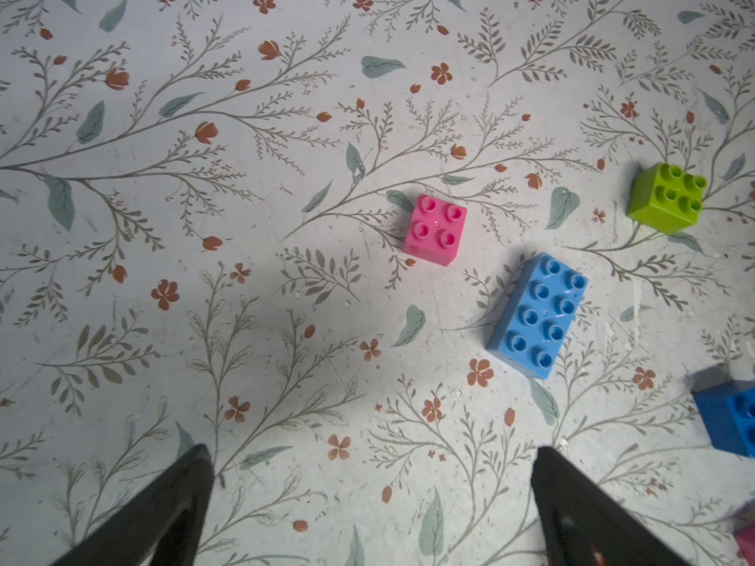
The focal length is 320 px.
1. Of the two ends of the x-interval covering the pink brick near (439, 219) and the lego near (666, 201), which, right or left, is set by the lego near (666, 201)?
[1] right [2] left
1
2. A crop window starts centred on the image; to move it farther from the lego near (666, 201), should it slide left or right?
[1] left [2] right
1
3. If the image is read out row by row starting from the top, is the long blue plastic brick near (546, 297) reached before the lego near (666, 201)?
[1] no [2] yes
1
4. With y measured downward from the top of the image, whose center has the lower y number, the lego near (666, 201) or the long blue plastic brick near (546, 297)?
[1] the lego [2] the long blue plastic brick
1
